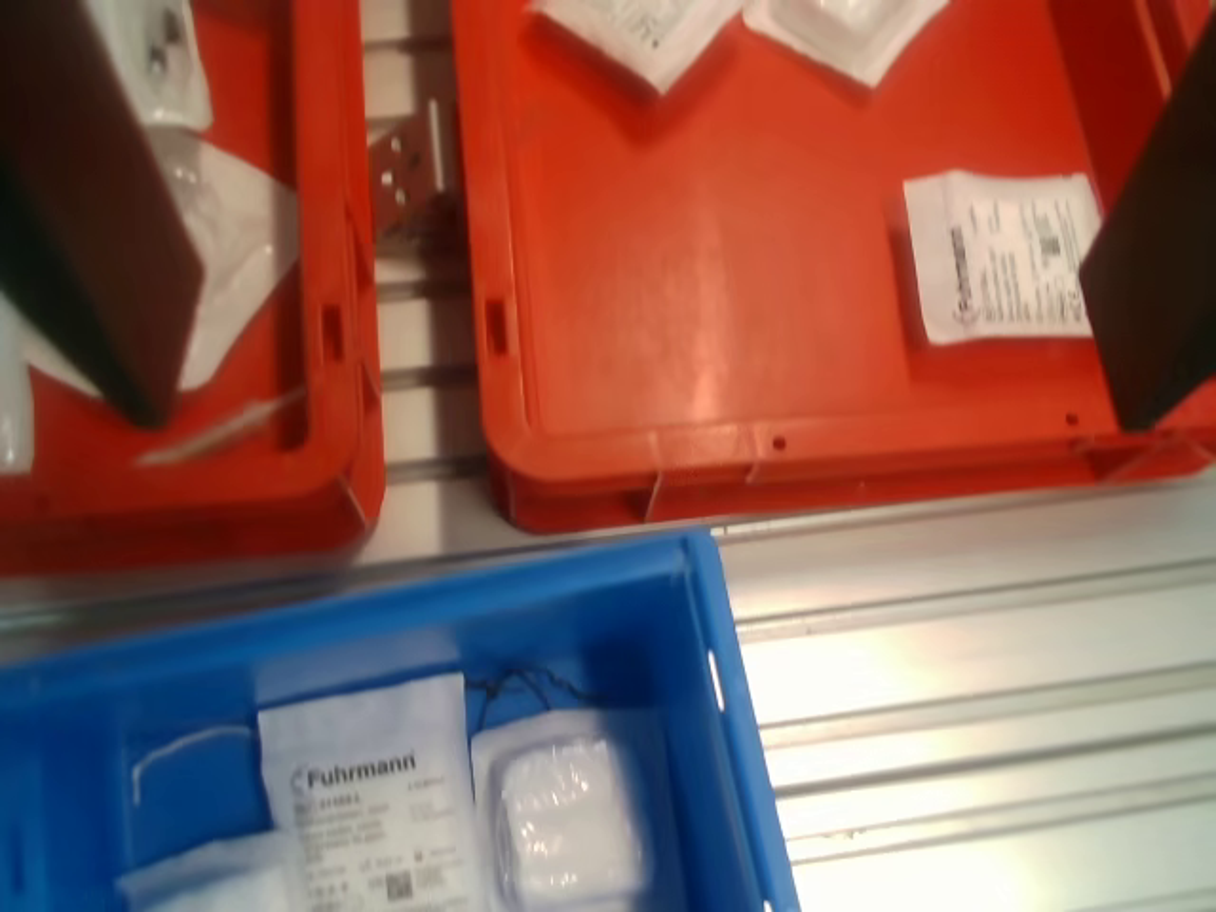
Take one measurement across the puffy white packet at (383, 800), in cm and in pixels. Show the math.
Physical size ≈ 6.6 cm
Edges: (272, 811), (470, 792)
Size in pixels = √((470 − 272)² + (811 − 792)²) = 199 px
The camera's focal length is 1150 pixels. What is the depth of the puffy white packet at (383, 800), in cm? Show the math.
Distance = focal length × physical size ÷ size in pixels = 1150 × 6.6 ÷ 199 = 38.1 cm
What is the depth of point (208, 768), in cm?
41.9
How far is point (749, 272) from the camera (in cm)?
49.5
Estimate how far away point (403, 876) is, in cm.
38.2
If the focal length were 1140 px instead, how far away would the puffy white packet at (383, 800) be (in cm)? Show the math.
Distance = focal length × physical size ÷ size in pixels = 1140 × 6.6 ÷ 199 = 37.8 cm
